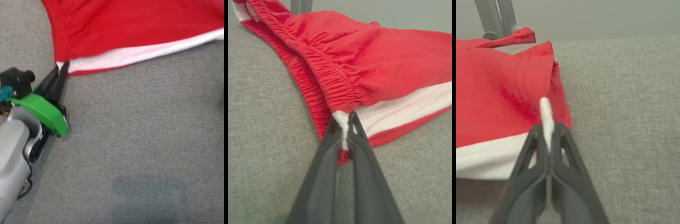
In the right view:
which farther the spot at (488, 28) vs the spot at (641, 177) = spot at (488, 28)
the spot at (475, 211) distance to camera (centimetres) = 13.8
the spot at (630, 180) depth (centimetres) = 14.3
